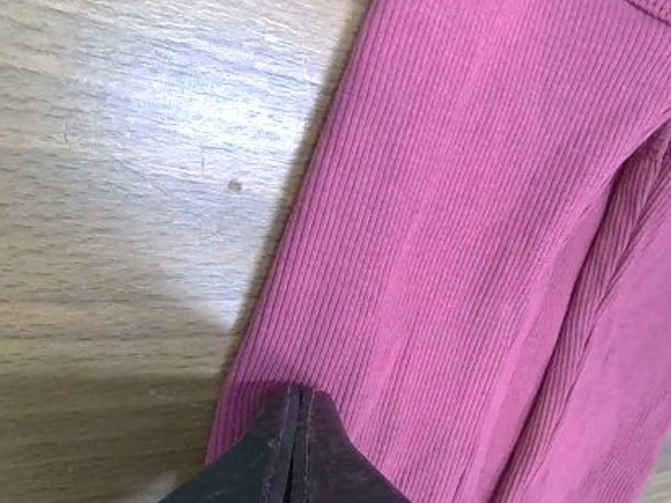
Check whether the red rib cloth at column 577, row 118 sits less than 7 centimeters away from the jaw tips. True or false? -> False.
